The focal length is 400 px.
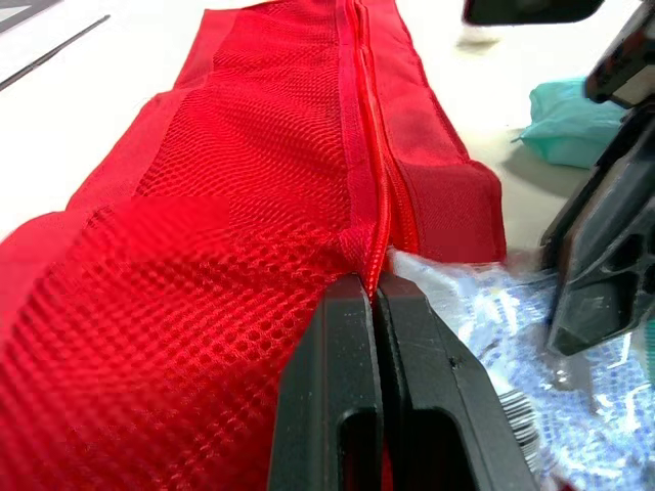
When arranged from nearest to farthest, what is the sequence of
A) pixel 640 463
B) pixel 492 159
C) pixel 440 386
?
pixel 440 386 → pixel 640 463 → pixel 492 159

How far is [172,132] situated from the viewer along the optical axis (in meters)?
0.169

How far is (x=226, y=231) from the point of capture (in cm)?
11.8

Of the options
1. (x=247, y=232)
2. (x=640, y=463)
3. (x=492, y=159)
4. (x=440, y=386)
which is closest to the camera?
(x=440, y=386)

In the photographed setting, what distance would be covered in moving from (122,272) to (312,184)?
6.4cm

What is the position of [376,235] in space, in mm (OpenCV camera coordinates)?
(11, -4, 100)

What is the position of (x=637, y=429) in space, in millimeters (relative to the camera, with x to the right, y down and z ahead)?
(68, 40, 89)

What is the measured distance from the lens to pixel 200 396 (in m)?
0.088

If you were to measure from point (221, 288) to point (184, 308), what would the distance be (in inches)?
0.41

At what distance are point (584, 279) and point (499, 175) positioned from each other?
0.350ft

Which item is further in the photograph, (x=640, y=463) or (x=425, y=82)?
(x=425, y=82)

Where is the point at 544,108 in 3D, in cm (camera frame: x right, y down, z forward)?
(10.1, -6.7, 18.9)

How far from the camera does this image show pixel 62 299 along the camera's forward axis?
10.7cm

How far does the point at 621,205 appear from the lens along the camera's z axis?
0.097 m

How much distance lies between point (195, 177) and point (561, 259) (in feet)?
0.394

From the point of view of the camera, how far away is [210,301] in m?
0.103

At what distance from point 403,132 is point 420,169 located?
0.105ft

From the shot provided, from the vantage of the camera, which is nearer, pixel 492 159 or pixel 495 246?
pixel 495 246

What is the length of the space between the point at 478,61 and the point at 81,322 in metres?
0.277

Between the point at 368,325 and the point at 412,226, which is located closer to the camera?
the point at 368,325

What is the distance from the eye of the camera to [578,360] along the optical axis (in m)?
0.097

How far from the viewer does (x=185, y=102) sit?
0.187m

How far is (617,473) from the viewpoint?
84 millimetres
